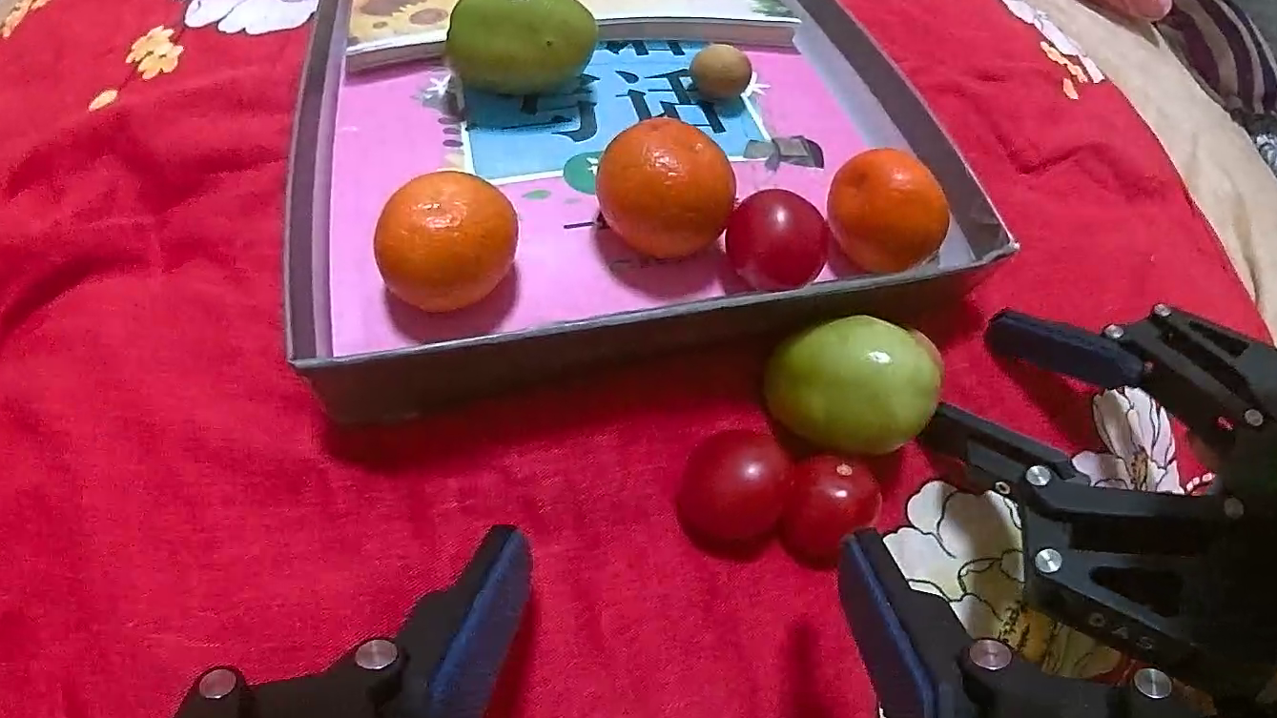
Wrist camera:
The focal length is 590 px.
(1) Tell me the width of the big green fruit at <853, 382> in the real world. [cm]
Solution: 4.7 cm
